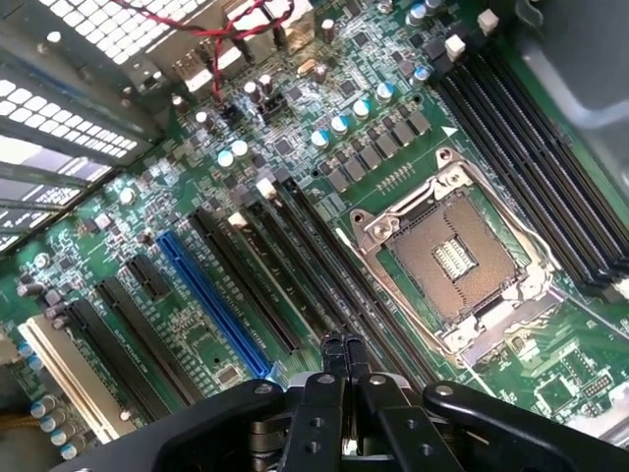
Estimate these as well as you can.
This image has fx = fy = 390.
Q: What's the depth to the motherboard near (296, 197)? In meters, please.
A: About 0.200 meters.
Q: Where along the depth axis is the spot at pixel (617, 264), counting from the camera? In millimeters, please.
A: About 196 millimeters.
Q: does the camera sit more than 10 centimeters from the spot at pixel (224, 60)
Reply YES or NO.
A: YES.
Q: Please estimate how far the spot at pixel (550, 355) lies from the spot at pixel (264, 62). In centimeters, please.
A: About 21.8 centimeters.
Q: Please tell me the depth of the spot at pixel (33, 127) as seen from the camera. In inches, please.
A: About 5.3 inches.
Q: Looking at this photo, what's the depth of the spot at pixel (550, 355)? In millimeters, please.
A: About 204 millimeters.
